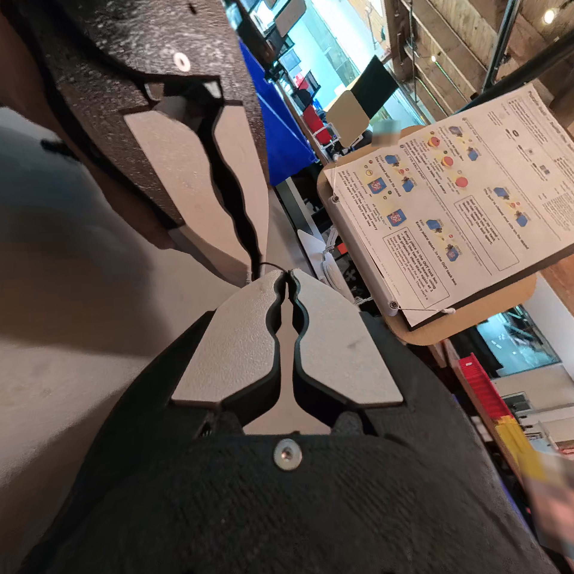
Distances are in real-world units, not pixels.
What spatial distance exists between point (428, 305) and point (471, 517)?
0.368 meters

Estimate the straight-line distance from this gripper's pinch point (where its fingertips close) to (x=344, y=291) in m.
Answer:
0.399

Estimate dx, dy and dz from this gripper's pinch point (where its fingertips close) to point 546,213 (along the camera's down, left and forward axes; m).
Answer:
(-0.109, -0.415, 0.242)

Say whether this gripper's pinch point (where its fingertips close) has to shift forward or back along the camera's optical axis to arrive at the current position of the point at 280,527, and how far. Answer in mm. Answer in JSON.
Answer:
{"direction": "back", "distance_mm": 104}

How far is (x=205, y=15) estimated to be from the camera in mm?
101

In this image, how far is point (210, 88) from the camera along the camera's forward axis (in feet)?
0.356

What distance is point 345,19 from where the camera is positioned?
495.8 cm

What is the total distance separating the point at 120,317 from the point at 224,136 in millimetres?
121

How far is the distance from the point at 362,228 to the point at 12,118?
372 mm

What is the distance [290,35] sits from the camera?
495.4 centimetres

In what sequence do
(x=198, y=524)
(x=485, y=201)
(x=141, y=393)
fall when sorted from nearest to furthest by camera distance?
1. (x=198, y=524)
2. (x=141, y=393)
3. (x=485, y=201)

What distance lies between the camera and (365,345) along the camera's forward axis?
81mm

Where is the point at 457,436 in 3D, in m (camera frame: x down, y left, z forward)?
(0.035, -0.040, 0.057)

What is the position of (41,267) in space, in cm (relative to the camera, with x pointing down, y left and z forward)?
(-1.1, 13.2, 12.9)

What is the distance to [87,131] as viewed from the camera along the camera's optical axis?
0.253 ft

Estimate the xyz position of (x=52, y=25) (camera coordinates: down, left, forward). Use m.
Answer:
(-0.076, 0.068, 0.070)

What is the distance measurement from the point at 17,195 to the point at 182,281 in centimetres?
10.4

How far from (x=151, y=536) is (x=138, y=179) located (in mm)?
100

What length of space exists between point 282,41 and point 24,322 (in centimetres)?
420.7

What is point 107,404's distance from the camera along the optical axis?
0.124m

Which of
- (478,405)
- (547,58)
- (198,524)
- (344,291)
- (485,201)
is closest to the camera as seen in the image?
(198,524)

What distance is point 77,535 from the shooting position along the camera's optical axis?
1.57 inches

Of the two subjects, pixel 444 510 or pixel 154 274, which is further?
pixel 154 274

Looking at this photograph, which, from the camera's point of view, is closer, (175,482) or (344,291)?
(175,482)

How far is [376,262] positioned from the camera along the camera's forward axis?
36.8cm

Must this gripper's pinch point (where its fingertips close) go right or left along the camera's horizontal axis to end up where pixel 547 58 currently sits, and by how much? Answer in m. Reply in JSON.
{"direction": "right", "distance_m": 0.639}

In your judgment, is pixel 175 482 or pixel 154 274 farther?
pixel 154 274
